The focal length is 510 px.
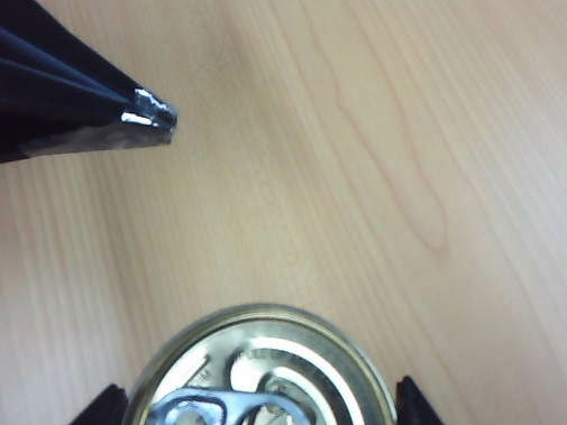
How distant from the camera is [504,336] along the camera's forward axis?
19.1cm

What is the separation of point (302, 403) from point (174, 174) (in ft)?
0.518

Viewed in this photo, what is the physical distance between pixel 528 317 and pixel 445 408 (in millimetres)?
48

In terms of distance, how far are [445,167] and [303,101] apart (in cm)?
7.5

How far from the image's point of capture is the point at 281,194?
229mm

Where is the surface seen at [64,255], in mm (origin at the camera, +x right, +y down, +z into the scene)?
(-95, 19, 230)

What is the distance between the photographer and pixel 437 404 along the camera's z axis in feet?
0.607

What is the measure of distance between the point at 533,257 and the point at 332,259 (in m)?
0.081

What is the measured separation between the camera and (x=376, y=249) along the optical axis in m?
0.212

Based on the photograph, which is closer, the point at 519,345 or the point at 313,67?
the point at 519,345

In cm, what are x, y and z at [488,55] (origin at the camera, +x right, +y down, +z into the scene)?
(10.1, -7.8, 24.7)

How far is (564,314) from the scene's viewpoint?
19.2 cm

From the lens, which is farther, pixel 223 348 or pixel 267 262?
pixel 267 262

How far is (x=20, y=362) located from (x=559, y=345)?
210 millimetres

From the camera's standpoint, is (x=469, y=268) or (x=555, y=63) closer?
(x=469, y=268)

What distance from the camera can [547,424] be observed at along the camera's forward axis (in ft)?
0.581

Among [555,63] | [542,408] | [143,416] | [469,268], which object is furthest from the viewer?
[555,63]

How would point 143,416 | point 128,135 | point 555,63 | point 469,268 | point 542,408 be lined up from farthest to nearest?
point 555,63 → point 469,268 → point 542,408 → point 128,135 → point 143,416

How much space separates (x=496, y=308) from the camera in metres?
0.196

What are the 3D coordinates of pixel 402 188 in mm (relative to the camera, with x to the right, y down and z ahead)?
(53, -10, 223)

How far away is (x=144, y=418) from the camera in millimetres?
101

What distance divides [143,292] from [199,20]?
0.151 m

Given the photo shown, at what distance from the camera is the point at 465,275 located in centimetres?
20.3
